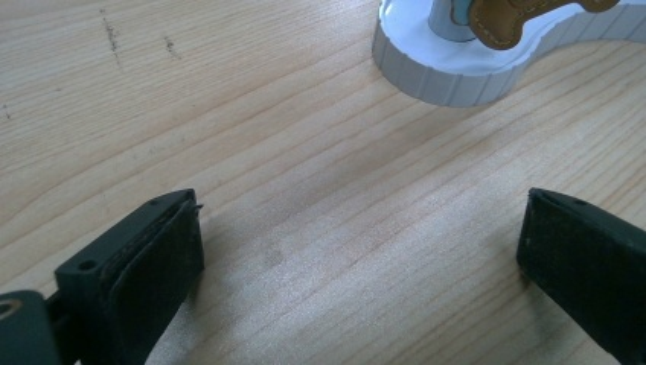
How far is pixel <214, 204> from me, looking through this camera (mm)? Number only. 103
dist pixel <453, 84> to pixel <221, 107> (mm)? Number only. 81
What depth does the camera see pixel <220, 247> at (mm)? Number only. 97
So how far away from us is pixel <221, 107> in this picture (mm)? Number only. 120
